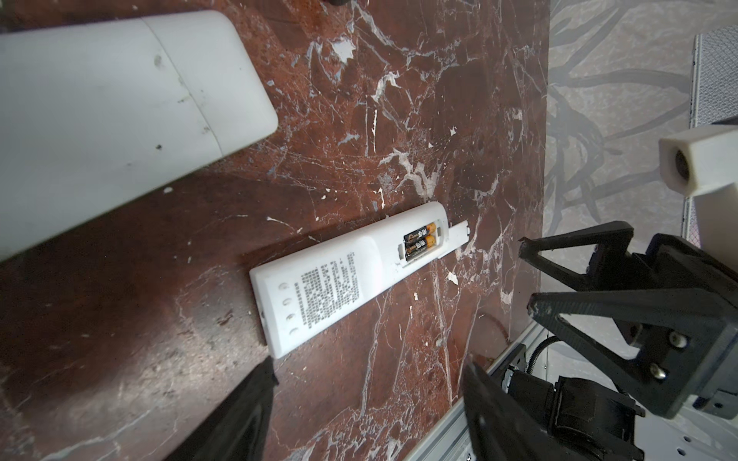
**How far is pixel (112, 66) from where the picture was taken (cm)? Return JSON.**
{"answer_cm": 9.2}

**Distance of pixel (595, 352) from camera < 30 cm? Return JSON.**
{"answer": true}

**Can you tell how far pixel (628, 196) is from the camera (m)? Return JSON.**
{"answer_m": 0.535}

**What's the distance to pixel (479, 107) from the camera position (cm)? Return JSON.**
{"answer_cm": 33.6}

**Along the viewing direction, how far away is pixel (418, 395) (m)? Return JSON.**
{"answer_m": 0.268}

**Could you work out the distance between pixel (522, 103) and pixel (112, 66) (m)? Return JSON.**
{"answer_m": 0.535}

